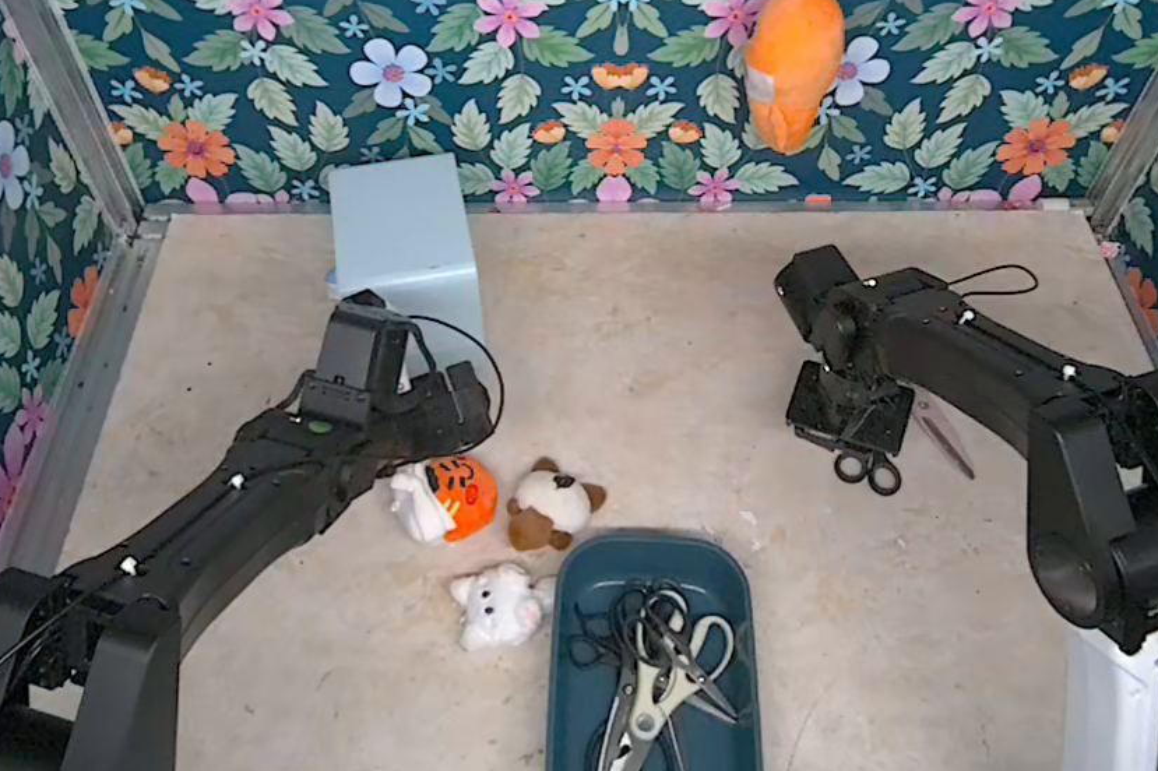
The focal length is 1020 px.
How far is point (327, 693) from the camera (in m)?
0.876
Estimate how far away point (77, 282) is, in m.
1.180
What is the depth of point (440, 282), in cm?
96.1
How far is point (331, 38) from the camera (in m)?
1.089
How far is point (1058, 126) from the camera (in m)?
1.178
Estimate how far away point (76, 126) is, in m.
1.153
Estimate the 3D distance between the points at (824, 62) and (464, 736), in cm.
69.6
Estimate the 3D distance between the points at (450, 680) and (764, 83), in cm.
62.8
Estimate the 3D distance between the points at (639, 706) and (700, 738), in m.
0.057
